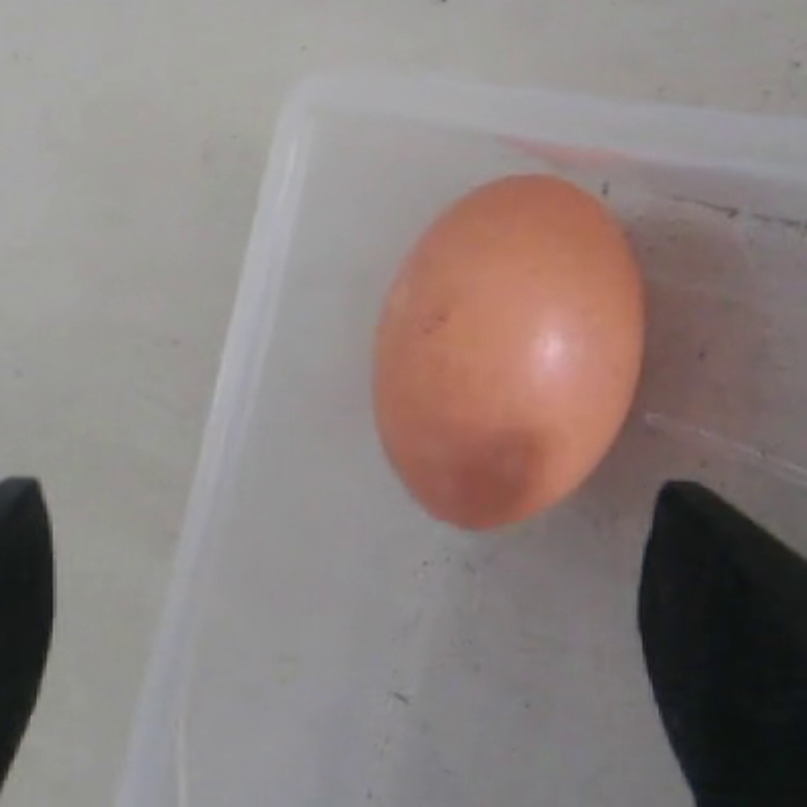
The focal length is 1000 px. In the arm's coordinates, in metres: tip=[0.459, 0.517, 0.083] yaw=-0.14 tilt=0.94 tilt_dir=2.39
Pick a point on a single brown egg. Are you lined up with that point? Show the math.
Single brown egg: at (509, 348)
Going straight down, the gripper lands at: (552, 529)
Offset right in the image ≈ 0.002 m
Offset up in the image ≈ 0.026 m
Image right, in the arm's axes = (cos(yaw), sin(yaw)) = (cos(-0.14), sin(-0.14)) = (0.990, -0.140)
Image up, in the arm's axes = (-sin(yaw), cos(yaw)) = (0.140, 0.990)
Move = offset right * image right + offset up * image up = 0.002 * (0.990, -0.140) + 0.026 * (0.140, 0.990) = (0.006, 0.025) m
New position = tip + move = (0.459, 0.517) + (0.006, 0.025) = (0.465, 0.542) m
Distance to move = sqrt(0.006^2 + 0.025^2) = 0.026 m
Lined up (within 0.02 m)? 0.026 >= 0.02, so no
